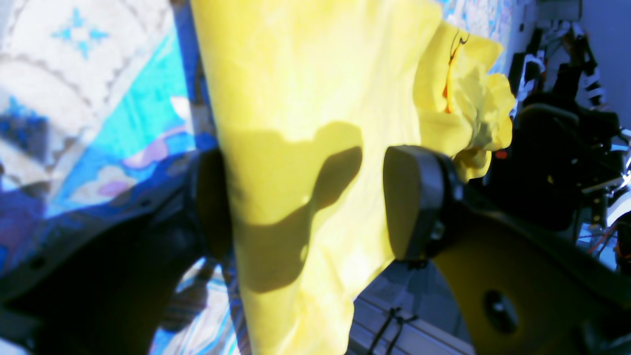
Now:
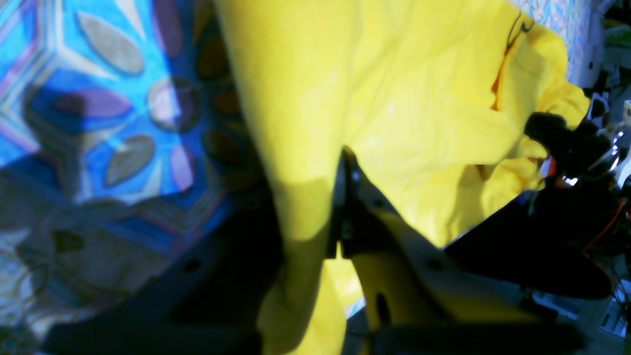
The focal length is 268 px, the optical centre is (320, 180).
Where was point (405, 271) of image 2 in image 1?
on the gripper
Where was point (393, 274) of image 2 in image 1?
on the gripper
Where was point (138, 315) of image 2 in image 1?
on the gripper
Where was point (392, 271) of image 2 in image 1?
on the gripper
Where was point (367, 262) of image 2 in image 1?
on the gripper
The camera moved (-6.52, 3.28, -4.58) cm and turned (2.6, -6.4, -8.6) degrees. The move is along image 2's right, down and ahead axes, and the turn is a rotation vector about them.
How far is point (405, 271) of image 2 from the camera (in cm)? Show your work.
Match in image 1: it moves with the camera, so can't triangulate
Depth by eye ≈ 6.5 cm
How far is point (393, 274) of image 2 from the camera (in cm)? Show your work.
Match in image 1: it moves with the camera, so can't triangulate
Depth by eye ≈ 7.2 cm
